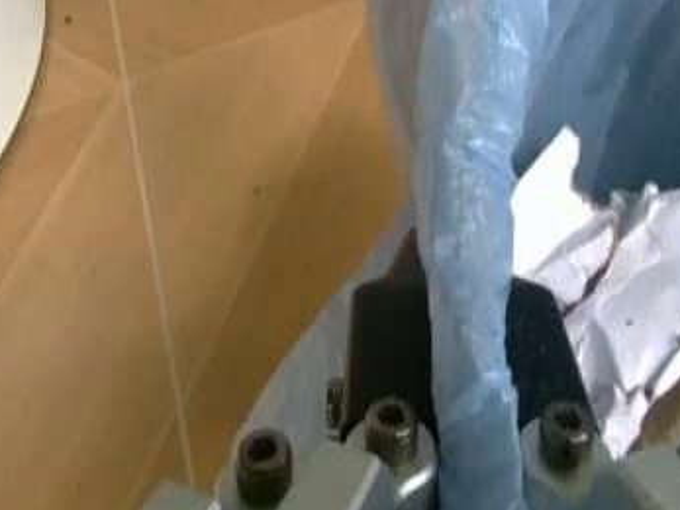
The estimated depth of the crinkled light-blue bag at (x=473, y=185) from the camera is 10.3 cm.
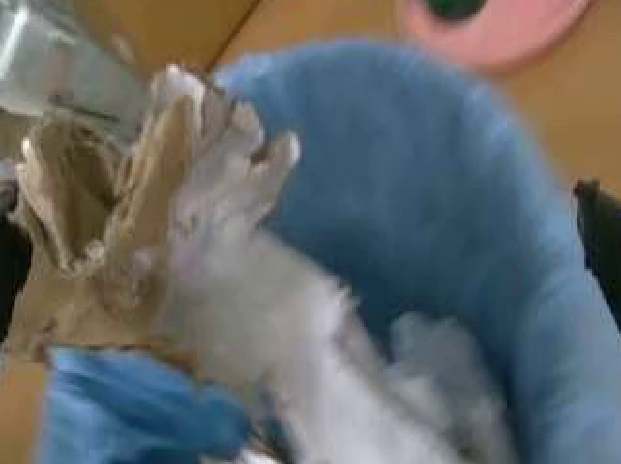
The estimated depth of the point at (x=507, y=49) from the camera is 64.4 cm.
